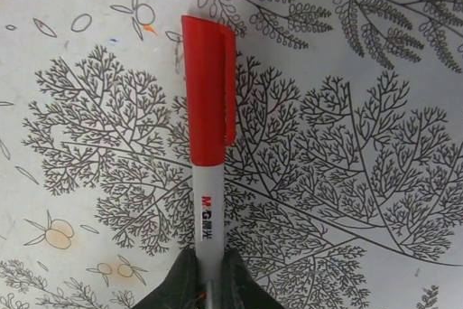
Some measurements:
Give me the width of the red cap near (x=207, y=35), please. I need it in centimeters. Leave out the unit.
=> 1.4
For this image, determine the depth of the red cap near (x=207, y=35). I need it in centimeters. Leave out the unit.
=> 10.7
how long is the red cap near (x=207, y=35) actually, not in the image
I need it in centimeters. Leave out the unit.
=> 4.1
